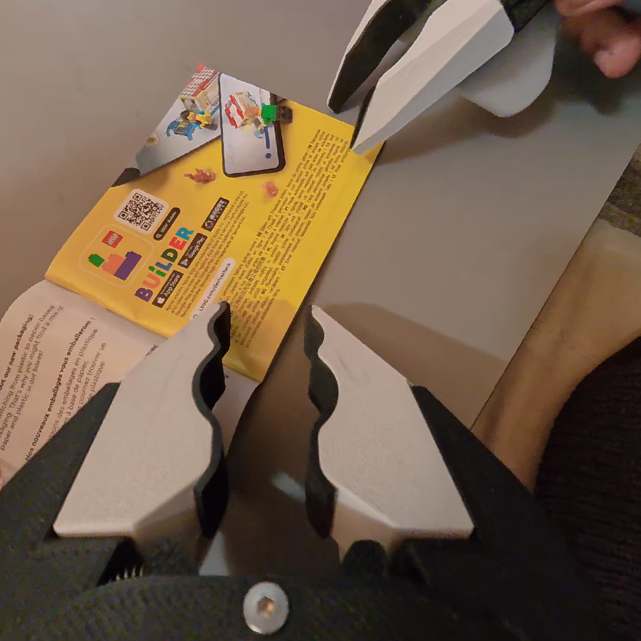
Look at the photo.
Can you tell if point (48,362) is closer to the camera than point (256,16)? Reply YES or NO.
YES

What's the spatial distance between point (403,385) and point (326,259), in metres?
around 0.093m

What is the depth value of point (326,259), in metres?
around 0.177m

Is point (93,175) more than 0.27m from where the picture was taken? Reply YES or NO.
NO

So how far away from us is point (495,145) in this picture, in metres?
around 0.207m

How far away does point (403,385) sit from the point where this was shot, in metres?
around 0.097m

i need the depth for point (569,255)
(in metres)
around 0.192m

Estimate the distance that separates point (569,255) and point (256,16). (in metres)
around 0.201m

